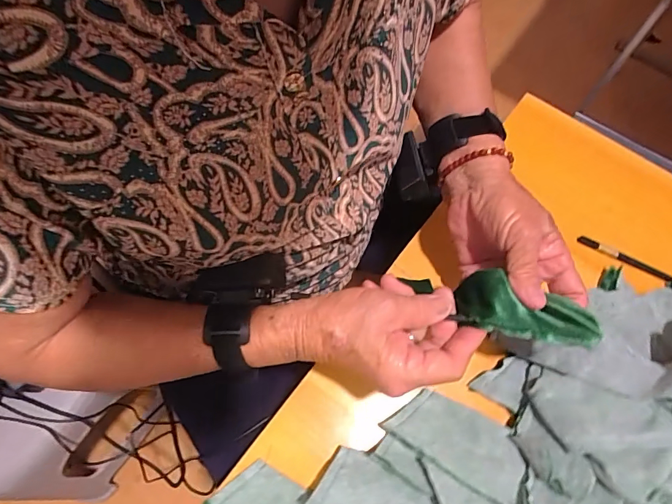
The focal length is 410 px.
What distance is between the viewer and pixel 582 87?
1.267 m

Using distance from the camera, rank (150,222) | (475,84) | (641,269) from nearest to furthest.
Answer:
1. (150,222)
2. (475,84)
3. (641,269)

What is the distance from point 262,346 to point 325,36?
20.6cm

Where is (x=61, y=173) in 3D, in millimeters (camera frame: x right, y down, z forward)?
(-131, -38, 197)

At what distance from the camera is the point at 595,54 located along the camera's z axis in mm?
1267

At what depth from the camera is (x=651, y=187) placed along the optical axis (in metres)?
0.460

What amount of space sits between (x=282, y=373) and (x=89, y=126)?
0.323 m

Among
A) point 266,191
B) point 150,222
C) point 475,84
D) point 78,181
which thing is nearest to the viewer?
point 78,181

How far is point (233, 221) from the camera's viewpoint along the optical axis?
0.960ft

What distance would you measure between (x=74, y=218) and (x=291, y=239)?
0.155 m

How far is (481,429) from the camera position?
355mm

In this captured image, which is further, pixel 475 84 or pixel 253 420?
pixel 253 420

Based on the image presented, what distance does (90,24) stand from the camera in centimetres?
16.8

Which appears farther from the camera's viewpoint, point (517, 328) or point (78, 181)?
point (517, 328)

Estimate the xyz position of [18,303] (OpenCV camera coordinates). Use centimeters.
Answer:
(-19.6, 3.2, 25.4)

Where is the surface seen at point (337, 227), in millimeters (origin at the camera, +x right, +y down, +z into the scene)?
(1, -22, 372)

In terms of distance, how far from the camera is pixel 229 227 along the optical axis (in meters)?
0.293

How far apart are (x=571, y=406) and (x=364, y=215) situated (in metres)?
0.236

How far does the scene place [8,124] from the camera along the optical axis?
0.175m

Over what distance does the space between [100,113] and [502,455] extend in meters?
0.375

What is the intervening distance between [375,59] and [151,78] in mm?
145

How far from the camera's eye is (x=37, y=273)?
0.248 m
